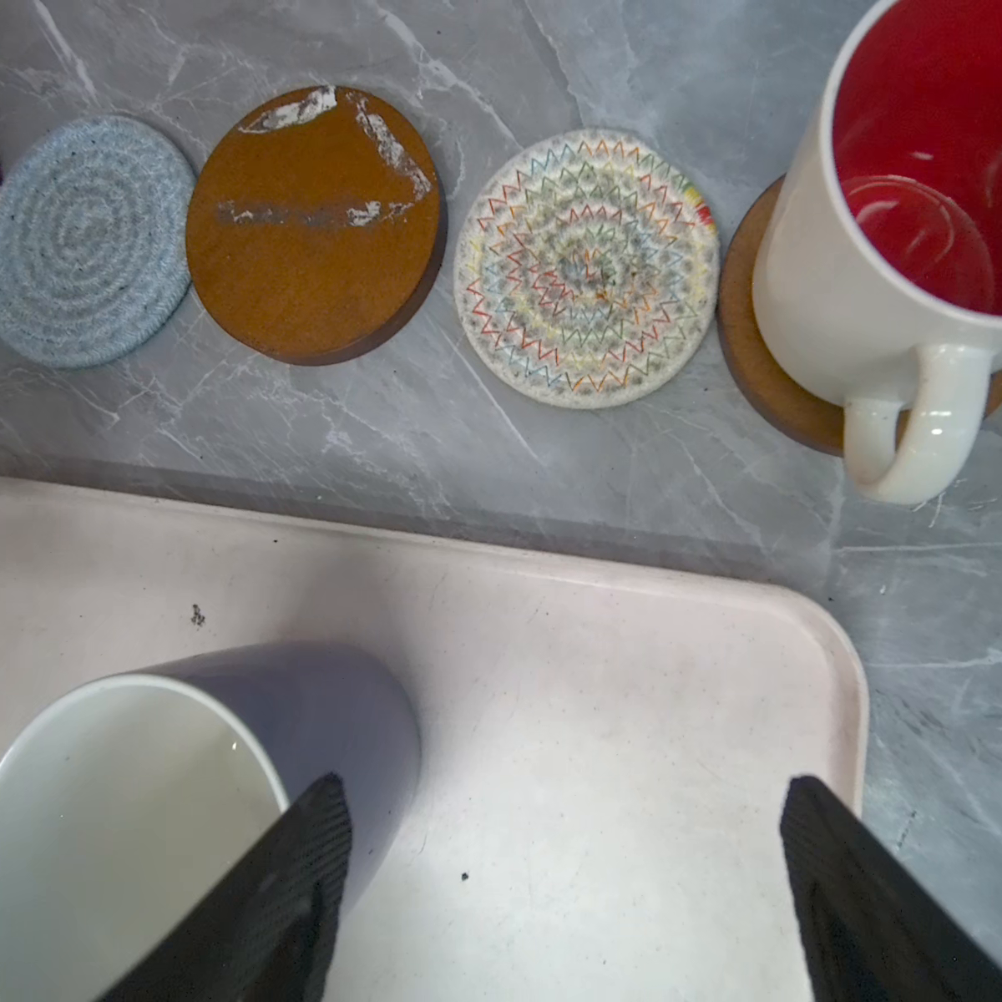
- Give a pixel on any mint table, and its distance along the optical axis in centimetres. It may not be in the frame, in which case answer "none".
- none
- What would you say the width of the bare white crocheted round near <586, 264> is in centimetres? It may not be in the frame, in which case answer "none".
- 10.6 centimeters
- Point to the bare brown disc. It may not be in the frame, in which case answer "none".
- <312, 226>
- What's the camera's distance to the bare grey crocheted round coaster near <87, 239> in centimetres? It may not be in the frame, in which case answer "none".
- 24.6 centimeters
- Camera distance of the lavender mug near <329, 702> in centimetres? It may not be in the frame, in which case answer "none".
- 16.3 centimeters
